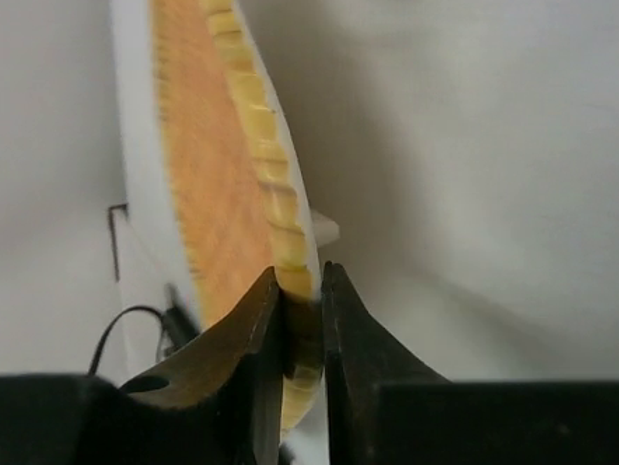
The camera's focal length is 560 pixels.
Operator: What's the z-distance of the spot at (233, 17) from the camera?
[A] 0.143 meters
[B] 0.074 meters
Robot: [A] 0.143 meters
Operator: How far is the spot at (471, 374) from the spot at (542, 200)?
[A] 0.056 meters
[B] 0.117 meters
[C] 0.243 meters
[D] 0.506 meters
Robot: [A] 0.056 meters
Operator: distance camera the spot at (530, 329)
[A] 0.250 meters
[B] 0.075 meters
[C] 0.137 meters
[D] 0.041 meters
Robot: [C] 0.137 meters
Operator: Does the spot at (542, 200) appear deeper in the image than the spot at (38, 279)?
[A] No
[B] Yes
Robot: [A] No
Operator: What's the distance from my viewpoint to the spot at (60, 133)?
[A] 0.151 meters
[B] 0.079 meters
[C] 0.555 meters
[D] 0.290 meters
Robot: [C] 0.555 meters
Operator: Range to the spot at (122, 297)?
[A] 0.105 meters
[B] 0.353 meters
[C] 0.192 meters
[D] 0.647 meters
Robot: [D] 0.647 meters
